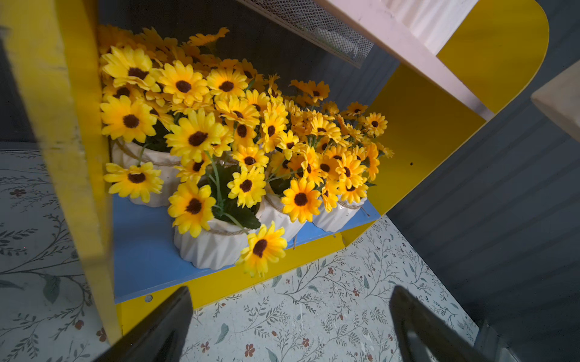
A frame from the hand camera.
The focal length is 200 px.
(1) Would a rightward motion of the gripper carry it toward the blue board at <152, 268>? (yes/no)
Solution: No.
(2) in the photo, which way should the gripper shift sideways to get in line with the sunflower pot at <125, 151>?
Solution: Left.
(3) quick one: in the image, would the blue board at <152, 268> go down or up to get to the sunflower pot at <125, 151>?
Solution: Up.
